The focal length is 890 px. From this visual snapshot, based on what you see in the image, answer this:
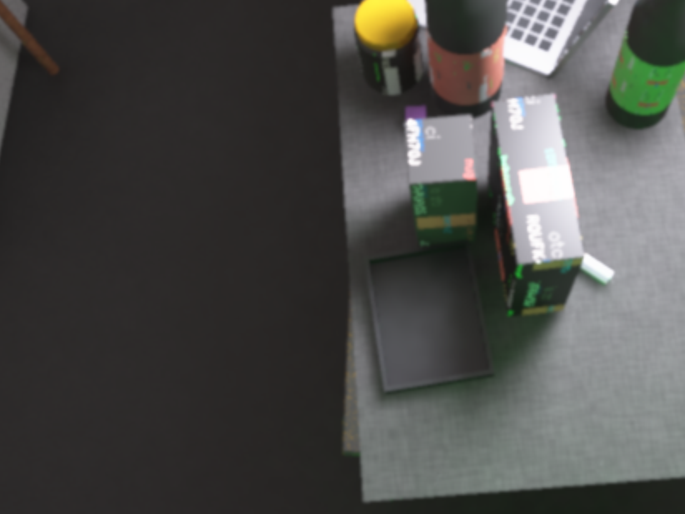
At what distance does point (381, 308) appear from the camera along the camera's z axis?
102.6 cm

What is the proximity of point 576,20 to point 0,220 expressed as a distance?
60.60 inches

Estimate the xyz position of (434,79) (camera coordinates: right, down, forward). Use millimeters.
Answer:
(109, -210, 1035)

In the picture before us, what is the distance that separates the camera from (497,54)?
96.9 cm

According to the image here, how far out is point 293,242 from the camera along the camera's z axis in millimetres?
2025

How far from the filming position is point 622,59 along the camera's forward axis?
37.59 inches

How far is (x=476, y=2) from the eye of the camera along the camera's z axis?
2.821 ft

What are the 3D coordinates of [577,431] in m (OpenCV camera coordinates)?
(0.255, 0.189, 0.959)

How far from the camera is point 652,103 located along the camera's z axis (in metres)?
0.99

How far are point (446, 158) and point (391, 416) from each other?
304 millimetres

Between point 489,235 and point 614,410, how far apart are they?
241 mm

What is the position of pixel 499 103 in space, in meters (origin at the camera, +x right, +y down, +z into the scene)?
(0.156, -0.152, 0.871)

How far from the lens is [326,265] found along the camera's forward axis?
1998 mm

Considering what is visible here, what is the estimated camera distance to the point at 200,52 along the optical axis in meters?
2.21

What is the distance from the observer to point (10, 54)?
2240 mm
